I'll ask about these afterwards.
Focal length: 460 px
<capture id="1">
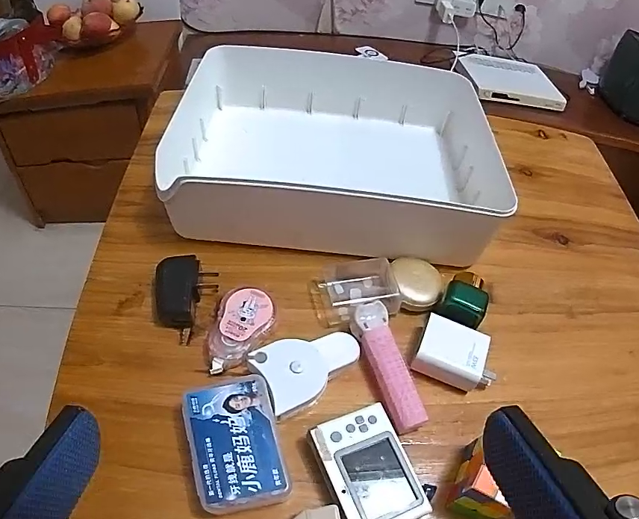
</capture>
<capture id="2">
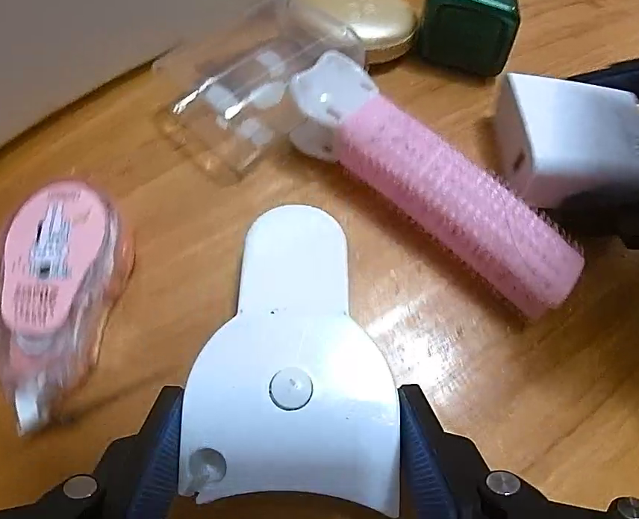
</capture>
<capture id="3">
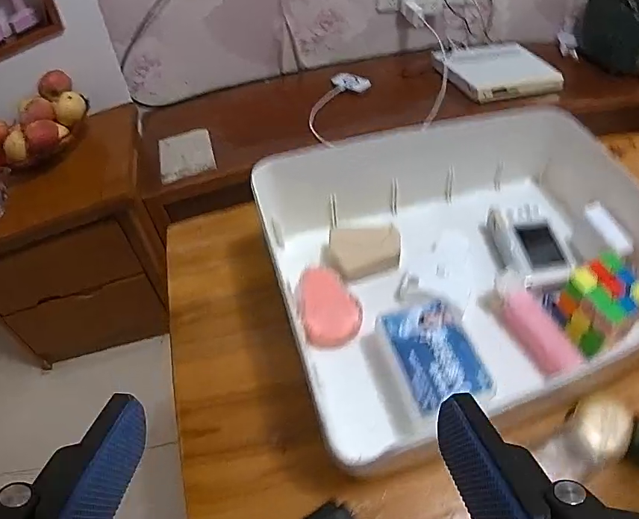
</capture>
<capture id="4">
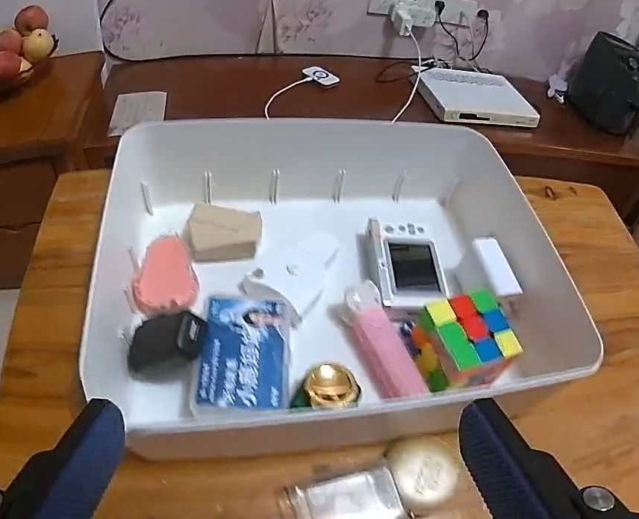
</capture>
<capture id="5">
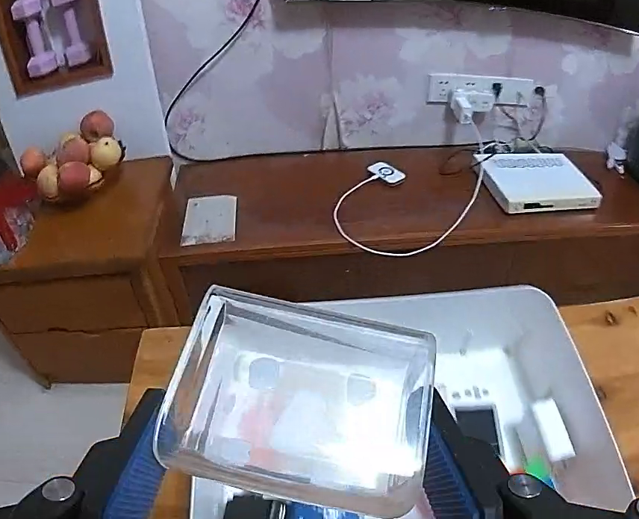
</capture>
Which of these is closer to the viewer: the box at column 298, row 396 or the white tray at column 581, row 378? The box
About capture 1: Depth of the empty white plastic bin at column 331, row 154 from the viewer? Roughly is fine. 50 centimeters
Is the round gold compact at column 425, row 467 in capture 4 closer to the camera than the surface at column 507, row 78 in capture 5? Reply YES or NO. YES
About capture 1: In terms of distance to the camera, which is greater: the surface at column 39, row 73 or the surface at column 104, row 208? The surface at column 104, row 208
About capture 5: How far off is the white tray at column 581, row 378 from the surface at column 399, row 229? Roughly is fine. 71 centimeters
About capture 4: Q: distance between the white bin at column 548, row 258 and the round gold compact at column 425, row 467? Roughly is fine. 17 centimeters
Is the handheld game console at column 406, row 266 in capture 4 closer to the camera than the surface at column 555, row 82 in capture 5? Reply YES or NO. YES
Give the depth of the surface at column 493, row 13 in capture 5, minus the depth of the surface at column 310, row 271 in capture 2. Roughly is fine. 90 centimeters
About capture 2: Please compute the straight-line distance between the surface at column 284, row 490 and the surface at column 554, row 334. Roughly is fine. 10 centimeters
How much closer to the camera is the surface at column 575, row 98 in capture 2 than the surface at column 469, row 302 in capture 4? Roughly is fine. 15 centimeters
